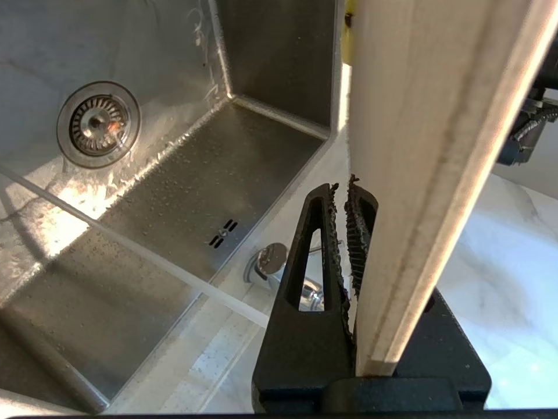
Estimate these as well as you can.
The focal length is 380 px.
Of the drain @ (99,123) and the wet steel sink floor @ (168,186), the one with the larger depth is the wet steel sink floor.
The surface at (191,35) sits 22.0 inches from the camera.
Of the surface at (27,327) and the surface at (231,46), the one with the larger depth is the surface at (231,46).
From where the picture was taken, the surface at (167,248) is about 20.7 inches away.
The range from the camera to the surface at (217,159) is 24.2 inches.
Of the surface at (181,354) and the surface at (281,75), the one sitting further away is the surface at (281,75).
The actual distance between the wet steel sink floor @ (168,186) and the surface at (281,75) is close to 9.7 inches.
